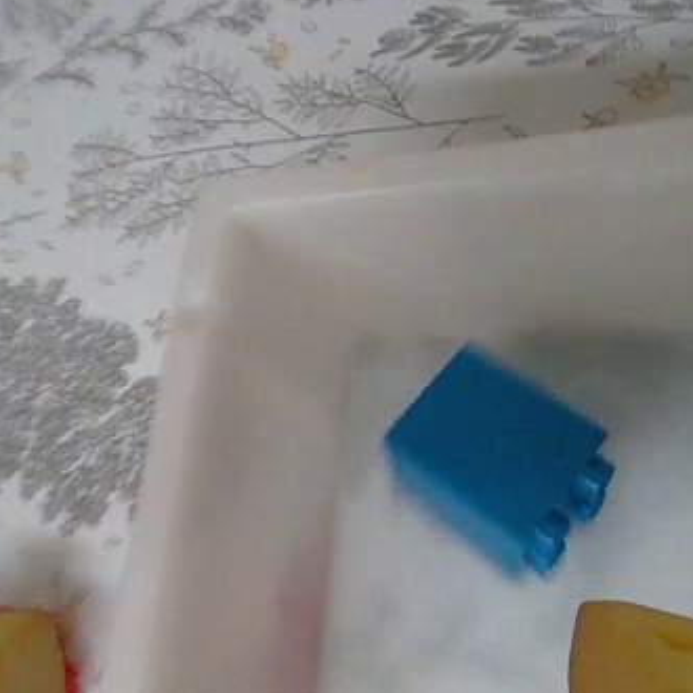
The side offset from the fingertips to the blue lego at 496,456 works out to 4.2 cm right.
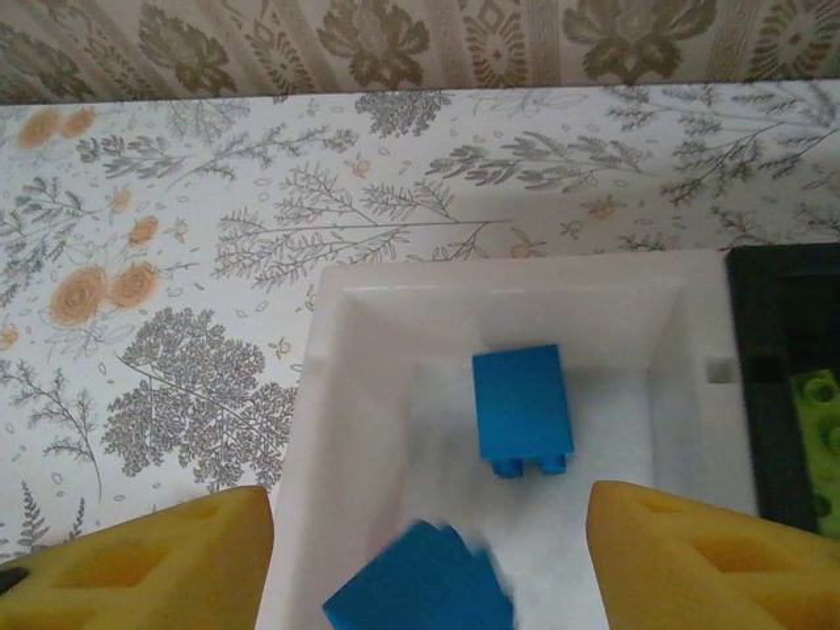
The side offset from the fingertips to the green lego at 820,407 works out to 12.7 cm right.
